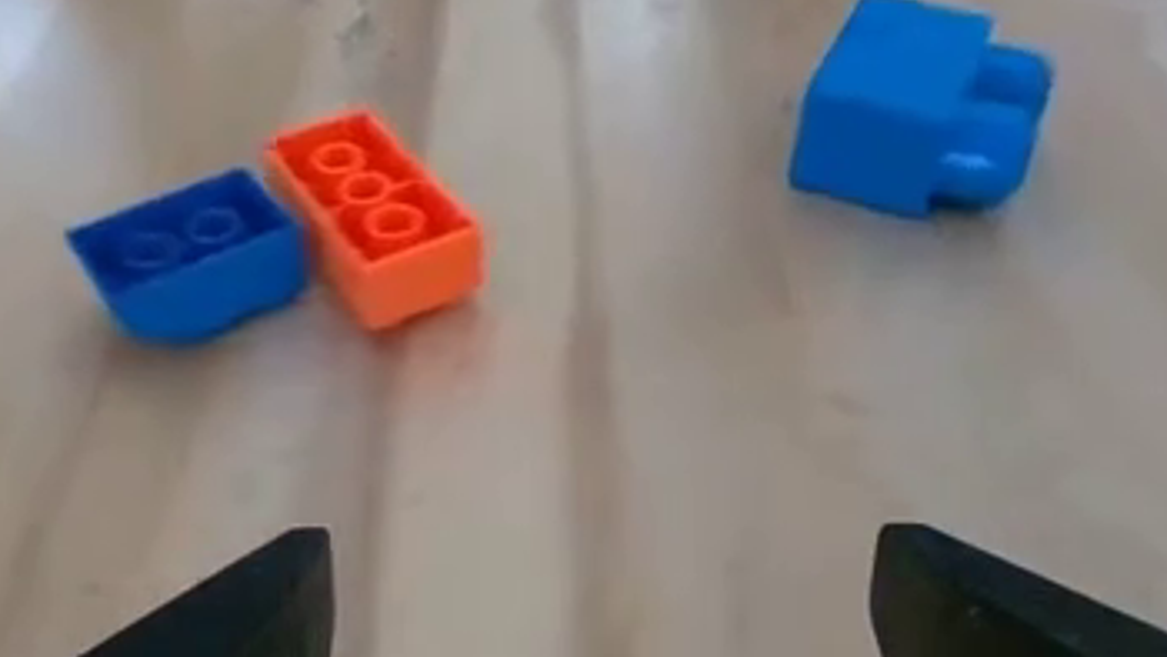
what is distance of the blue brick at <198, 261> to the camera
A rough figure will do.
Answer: 26 cm
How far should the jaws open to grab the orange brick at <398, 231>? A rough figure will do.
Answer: 4 cm
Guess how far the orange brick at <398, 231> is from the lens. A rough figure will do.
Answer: 27 cm
